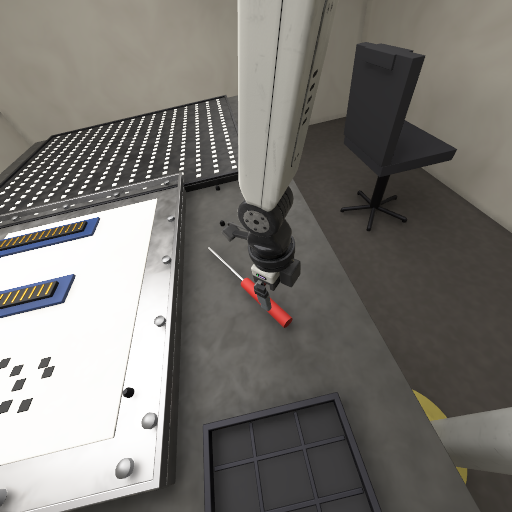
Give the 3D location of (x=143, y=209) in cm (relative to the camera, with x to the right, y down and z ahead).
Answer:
(-37.6, -15.5, 74.9)

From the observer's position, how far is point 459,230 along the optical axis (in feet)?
4.801

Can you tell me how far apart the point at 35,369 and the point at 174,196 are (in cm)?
56.8

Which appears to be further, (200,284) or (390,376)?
(200,284)

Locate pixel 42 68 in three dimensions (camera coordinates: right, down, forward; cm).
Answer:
(-194.4, -170.7, 204.0)

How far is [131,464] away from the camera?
0.322 meters

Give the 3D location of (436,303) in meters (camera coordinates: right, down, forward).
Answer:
(0.955, 0.251, 1.186)

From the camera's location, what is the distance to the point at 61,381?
420mm

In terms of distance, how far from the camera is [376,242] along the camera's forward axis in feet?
4.922

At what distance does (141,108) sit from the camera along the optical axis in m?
2.392

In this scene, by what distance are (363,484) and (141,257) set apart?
24.34 inches

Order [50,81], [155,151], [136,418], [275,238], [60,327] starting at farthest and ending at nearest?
[50,81] > [155,151] > [60,327] > [136,418] > [275,238]

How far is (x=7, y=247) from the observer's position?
695 mm

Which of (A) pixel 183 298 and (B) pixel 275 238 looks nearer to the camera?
(B) pixel 275 238

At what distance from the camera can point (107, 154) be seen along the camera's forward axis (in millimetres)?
1131

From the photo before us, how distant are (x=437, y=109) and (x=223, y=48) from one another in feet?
6.436

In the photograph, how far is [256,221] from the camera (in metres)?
0.260

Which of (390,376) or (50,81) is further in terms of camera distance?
(50,81)

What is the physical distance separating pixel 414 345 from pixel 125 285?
1253 millimetres

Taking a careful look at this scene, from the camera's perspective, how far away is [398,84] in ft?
3.013

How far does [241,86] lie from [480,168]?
204.9 cm

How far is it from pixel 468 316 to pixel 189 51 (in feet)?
9.824

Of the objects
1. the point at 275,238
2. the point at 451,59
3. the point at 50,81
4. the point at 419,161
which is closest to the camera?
the point at 275,238
